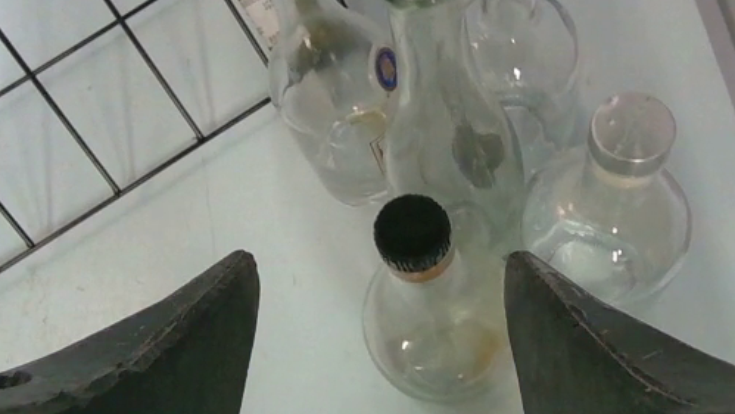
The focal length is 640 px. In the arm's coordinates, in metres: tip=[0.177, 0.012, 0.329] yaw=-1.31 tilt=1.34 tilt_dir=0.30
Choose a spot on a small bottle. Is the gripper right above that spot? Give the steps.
Small bottle: pixel (433, 317)
Going straight down, the gripper lands at: (451, 383)
Error right in the picture ≈ -0.003 m
Error up in the picture ≈ 0.021 m
Picture right, in the arm's axes = (cos(yaw), sin(yaw)) = (cos(-1.31), sin(-1.31)) = (0.258, -0.966)
Picture up, in the arm's axes = (-sin(yaw), cos(yaw)) = (0.966, 0.258)
Move = error right · picture right + error up · picture up = -0.003 · (0.258, -0.966) + 0.021 · (0.966, 0.258) = (0.020, 0.008) m
New position = tip + move = (0.177, 0.012) + (0.020, 0.008) = (0.197, 0.020) m
Distance to move = √(0.020² + 0.008²) = 0.022 m
Lined up (within 0.02 m)? 0.022 ≥ 0.02, so no
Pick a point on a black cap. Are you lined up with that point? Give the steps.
Black cap: pixel (413, 220)
Going straight down, the gripper lands at: (451, 383)
Error right in the picture ≈ -0.001 m
Error up in the picture ≈ 0.041 m
Picture right, in the arm's axes = (cos(yaw), sin(yaw)) = (cos(-1.31), sin(-1.31)) = (0.258, -0.966)
Picture up, in the arm's axes = (-sin(yaw), cos(yaw)) = (0.966, 0.258)
Move = error right · picture right + error up · picture up = -0.001 · (0.258, -0.966) + 0.041 · (0.966, 0.258) = (0.039, 0.012) m
New position = tip + move = (0.177, 0.012) + (0.039, 0.012) = (0.216, 0.024) m
Distance to move = √(0.039² + 0.012²) = 0.041 m
Lined up (within 0.02 m)? 0.041 ≥ 0.02, so no
